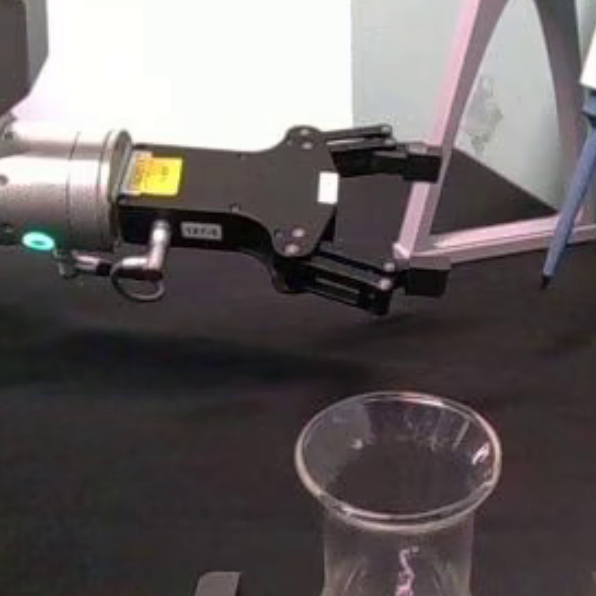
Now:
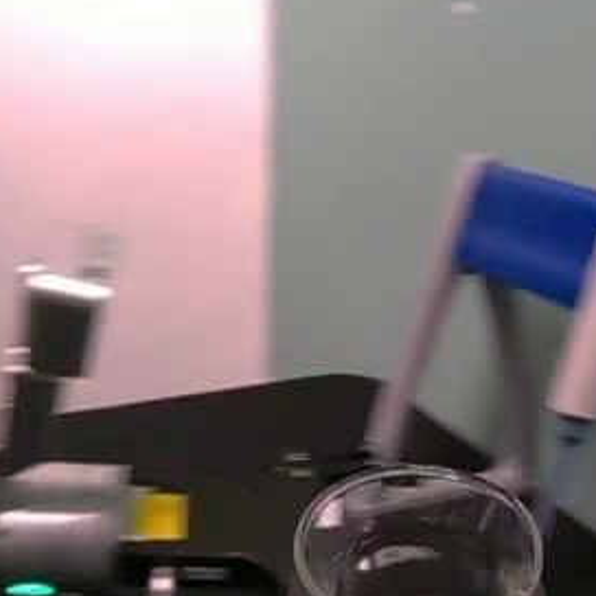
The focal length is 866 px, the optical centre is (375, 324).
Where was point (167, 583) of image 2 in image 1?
[163, 236]
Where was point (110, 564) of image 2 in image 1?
[108, 215]
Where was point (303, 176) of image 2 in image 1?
out of view
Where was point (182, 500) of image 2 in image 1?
[177, 163]
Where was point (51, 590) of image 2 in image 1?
[54, 243]
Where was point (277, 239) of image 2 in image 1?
[355, 13]
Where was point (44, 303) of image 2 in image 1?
out of view
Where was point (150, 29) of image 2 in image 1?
out of view
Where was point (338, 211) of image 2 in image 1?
out of view
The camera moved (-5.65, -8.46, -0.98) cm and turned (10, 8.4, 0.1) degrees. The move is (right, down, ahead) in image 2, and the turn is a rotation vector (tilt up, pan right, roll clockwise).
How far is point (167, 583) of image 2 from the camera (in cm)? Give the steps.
Match in image 1: (163, 236)
Lens distortion: small
With the camera's turn undone = (163, 236) rotated by (-10, -8.4, -0.1) degrees = (23, 388)
Parallax in y = 388 - 583 = -195 px
Pixels from centre = 388 - 324 = 64 px
Depth = (focal length * move down - pixels from centre * move ahead) / parallax = (866 * (-8.46) - 64 * (-0.98)) / (-195) = (-7326.36 - (-62.72)) / (-195) = -7263.64 / (-195) = 37.2 cm
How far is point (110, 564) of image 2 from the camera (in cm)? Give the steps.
Match in image 1: (108, 215)
Lens distortion: small
With the camera's turn undone = (108, 215) rotated by (-10, -8.4, -0.1) degrees = (-37, 366)
Parallax in y = 366 - 564 = -198 px
Pixels from centre = 366 - 324 = 42 px
Depth = (focal length * move down - pixels from centre * move ahead) / parallax = (866 * (-8.46) - 42 * (-0.98)) / (-198) = (-7326.36 - (-41.16)) / (-198) = -7285.2 / (-198) = 36.8 cm
